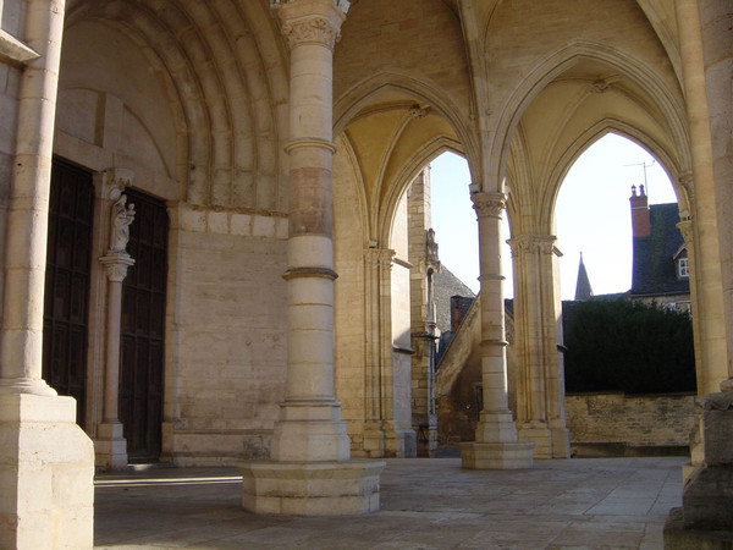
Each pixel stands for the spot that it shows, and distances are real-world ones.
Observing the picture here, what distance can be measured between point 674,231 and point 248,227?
2906 centimetres

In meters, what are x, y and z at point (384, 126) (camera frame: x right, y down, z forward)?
(0.41, -3.47, 20.14)

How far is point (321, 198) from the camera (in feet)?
26.9

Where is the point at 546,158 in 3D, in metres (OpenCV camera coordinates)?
(4.05, -2.62, 19.38)

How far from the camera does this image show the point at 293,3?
8.51 m

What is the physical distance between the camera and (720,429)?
13.8ft

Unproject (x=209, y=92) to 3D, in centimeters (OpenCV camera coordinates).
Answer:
(-251, -292, 1375)

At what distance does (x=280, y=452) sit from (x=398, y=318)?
13.6 metres

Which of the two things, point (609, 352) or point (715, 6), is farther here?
point (609, 352)

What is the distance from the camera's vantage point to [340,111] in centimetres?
1620

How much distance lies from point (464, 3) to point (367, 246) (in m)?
7.27

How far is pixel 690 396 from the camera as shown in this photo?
79.9ft

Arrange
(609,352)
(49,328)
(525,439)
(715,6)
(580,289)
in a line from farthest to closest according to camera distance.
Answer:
(580,289)
(609,352)
(525,439)
(49,328)
(715,6)

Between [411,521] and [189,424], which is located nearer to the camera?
[411,521]

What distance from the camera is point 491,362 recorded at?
47.5ft

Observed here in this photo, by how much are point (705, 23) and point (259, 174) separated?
9.33m

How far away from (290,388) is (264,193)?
6.26m

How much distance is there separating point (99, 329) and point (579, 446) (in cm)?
1475

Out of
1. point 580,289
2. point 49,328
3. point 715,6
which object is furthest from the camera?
point 580,289

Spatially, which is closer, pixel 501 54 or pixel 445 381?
pixel 501 54

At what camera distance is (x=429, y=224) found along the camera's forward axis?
976 inches

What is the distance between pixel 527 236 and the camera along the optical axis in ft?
64.1

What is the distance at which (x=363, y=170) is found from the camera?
67.9ft
